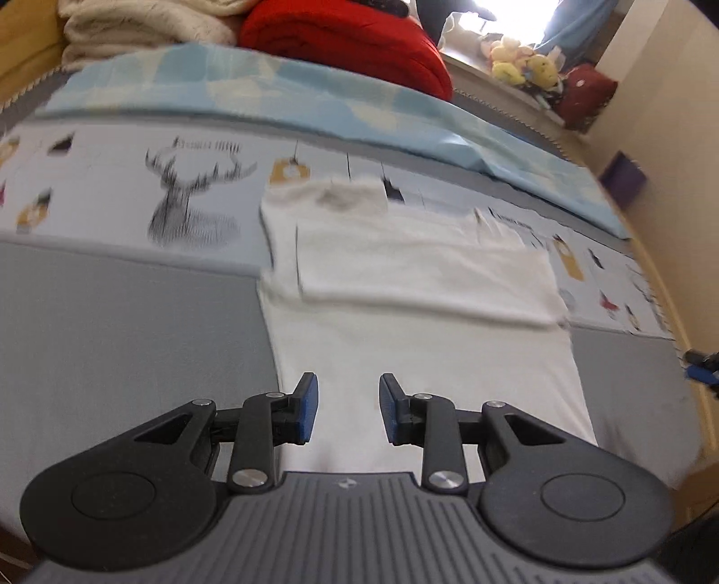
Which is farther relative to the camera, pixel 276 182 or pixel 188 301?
pixel 276 182

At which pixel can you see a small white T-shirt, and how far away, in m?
[417,314], 0.407 m

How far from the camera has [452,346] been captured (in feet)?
1.29

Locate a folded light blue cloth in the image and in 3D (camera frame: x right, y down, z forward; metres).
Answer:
(279,90), at (-0.156, -0.460, 0.614)

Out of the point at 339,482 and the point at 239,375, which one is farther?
the point at 239,375

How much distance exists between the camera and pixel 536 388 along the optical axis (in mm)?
398

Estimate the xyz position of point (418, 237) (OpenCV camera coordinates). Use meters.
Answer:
(0.101, -0.099, 0.499)

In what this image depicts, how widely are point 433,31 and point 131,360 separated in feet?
3.60

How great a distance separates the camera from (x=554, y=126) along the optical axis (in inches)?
47.76

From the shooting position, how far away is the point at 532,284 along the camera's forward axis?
1.668 feet

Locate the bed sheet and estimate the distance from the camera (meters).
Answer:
[134,324], 0.289 meters

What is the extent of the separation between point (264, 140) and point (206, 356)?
1.350ft

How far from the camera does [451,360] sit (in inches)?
15.02

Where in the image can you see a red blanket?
(351,40)

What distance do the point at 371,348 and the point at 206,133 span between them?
18.46 inches

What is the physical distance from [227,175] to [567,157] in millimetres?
1483

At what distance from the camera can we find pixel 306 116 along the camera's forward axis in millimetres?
597

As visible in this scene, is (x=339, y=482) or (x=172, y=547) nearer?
(x=172, y=547)

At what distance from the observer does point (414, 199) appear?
0.56 metres

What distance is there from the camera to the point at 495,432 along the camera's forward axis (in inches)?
3.11

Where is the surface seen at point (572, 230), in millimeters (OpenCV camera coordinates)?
(592, -195, 749)
